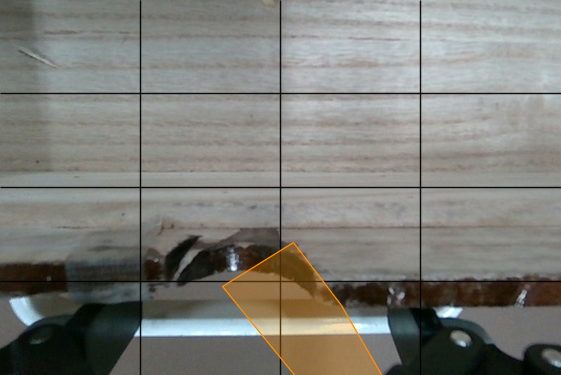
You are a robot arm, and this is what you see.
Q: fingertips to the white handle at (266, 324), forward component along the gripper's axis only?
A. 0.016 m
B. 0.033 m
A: B
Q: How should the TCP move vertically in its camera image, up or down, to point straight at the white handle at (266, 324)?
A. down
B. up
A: A
